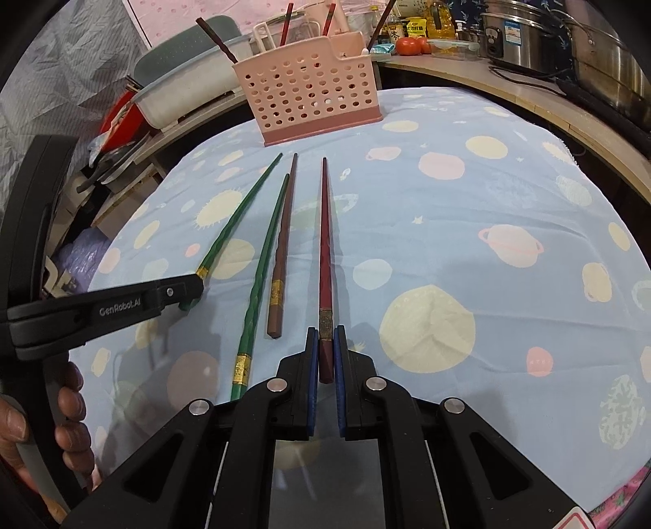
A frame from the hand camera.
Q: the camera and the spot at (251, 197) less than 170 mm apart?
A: no
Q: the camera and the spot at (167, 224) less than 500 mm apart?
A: yes
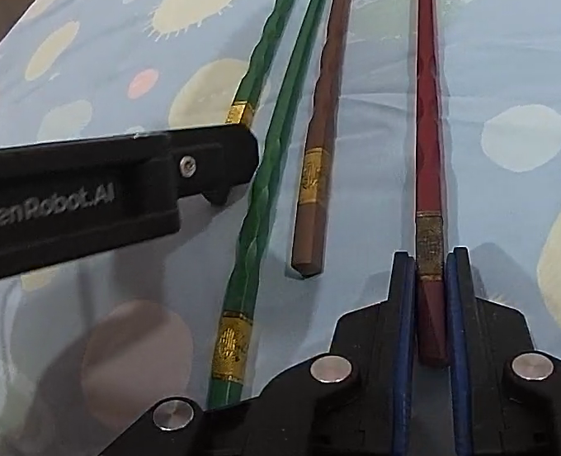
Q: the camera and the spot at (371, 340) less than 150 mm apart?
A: yes
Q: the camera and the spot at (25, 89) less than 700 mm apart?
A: yes
